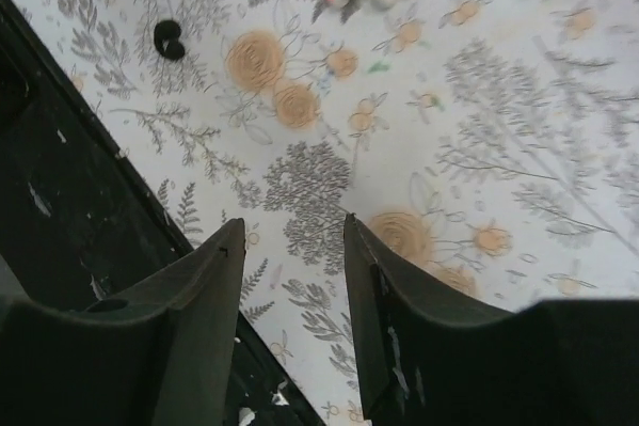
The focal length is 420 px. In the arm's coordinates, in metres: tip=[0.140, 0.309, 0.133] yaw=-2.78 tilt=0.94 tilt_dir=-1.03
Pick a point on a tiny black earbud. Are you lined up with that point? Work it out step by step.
Tiny black earbud: pixel (168, 31)
Where the gripper would land if it went straight down: (341, 213)
Gap right in the picture ≈ -0.115 m
Gap up in the picture ≈ 0.122 m
Picture right, in the arm's axes = (cos(yaw), sin(yaw)) = (cos(-2.78), sin(-2.78)) = (-0.935, -0.354)
Picture up, in the arm's axes = (-sin(yaw), cos(yaw)) = (0.354, -0.935)
Move = gap right × picture right + gap up × picture up = -0.115 × (-0.935, -0.354) + 0.122 × (0.354, -0.935) = (0.151, -0.073) m
Goal = tip + move = (0.140, 0.309) + (0.151, -0.073) = (0.291, 0.236) m
Distance to move = √(0.151² + (-0.073)²) = 0.168 m
Lined up (within 0.02 m)? 0.168 ≥ 0.02, so no
